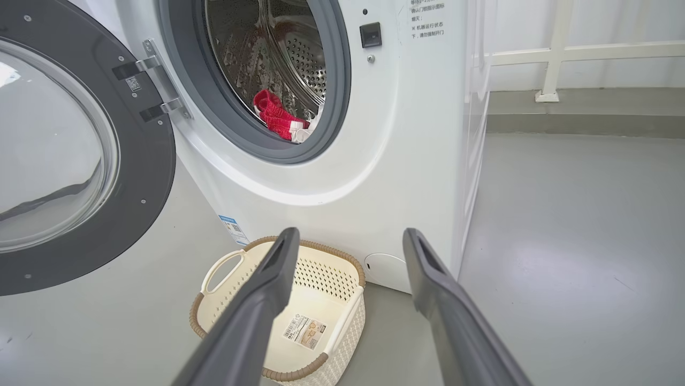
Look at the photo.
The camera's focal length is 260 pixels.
Q: I want to know how far the white washing machine seen at column 407, row 160 is from the camera.
[A] 12.9 inches [B] 18.4 inches
A: [A]
Q: I want to know how far the surface at column 606, row 190 is from the camera.
[A] 25.6 inches [B] 51.9 inches
A: [A]
Q: I want to know how far the surface at column 385, row 328 is from the camera.
[A] 20.1 inches [B] 42.1 inches [C] 9.6 inches
A: [A]
Q: I want to know how far the white railing seen at column 557, row 53 is from the camera.
[A] 34.0 inches [B] 60.2 inches
A: [A]
Q: I want to know how far the smooth grey floor seen at column 577, row 241 is from the camera.
[A] 9.7 inches [B] 14.6 inches [C] 22.0 inches [D] 33.1 inches
A: [C]
Q: I want to know how far the surface at column 499, row 150 is from the camera.
[A] 12.5 inches [B] 21.0 inches [C] 7.5 inches [D] 35.2 inches
A: [D]
Q: Report the depth value at the surface at column 550, row 134.
[A] 77.2 inches [B] 16.3 inches [C] 35.5 inches
A: [C]
Q: As seen in the photo, which lies farther from the camera: the surface at column 603, row 78 or the surface at column 322, row 312?
[A] the surface at column 603, row 78 [B] the surface at column 322, row 312
A: [A]
